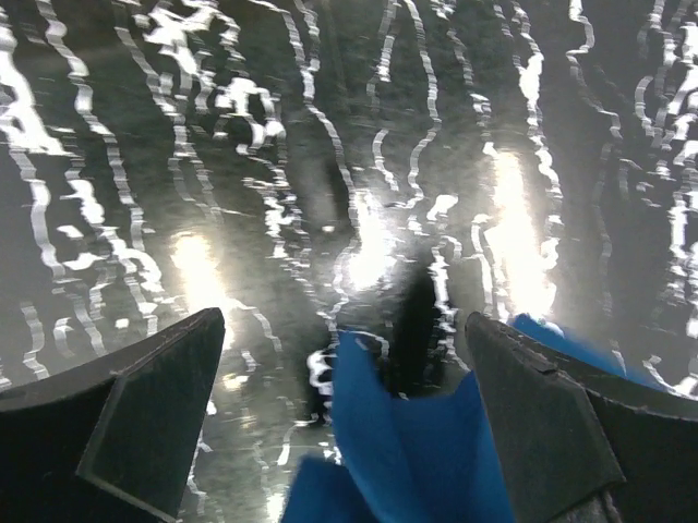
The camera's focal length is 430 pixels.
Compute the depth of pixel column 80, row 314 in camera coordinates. I'd estimate 28.4 cm.
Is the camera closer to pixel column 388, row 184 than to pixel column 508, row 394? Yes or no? no
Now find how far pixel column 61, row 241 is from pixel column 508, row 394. Approximately 28.3 cm.
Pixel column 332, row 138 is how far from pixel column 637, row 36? Just about 21.9 cm.
